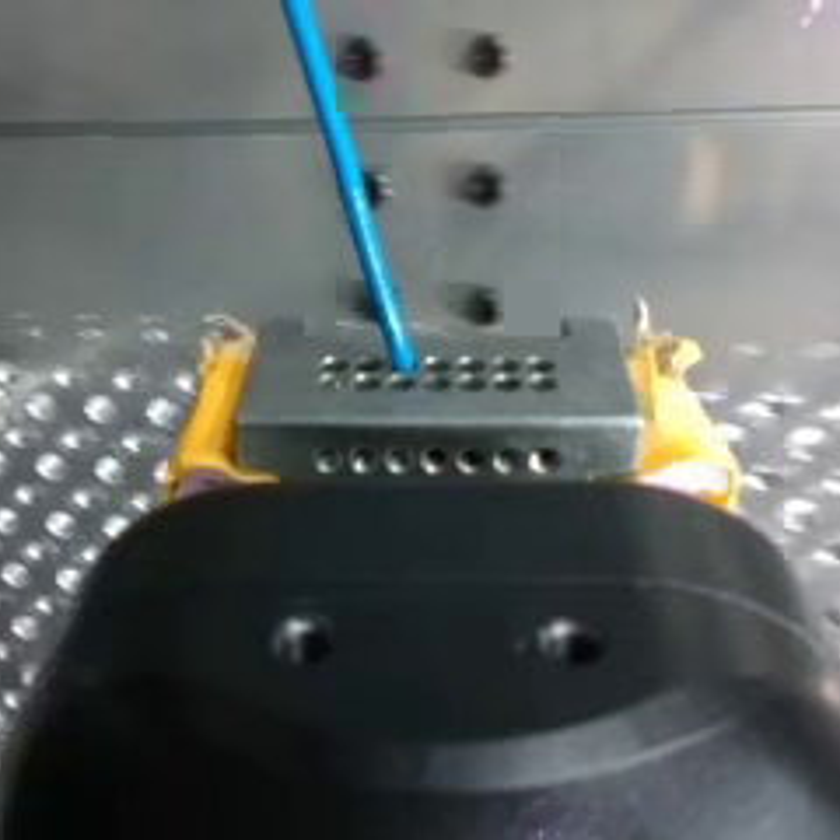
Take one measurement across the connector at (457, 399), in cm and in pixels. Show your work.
Actual span ~ 4.3 cm
Edge pixels: (243, 399), (635, 399)
Span in the image = 635 - 243 = 392 px
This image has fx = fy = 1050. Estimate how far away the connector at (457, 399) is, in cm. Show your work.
Distance from the camera = focal length * actual span / span in the image = 1050 * 4.3 / 392 = 11.5 cm
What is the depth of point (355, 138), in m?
0.27
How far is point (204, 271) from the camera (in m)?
0.29
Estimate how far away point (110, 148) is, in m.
0.28
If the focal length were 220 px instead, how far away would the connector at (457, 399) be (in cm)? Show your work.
Distance from the camera = focal length * actual span / span in the image = 220 * 4.3 / 392 = 2.4 cm
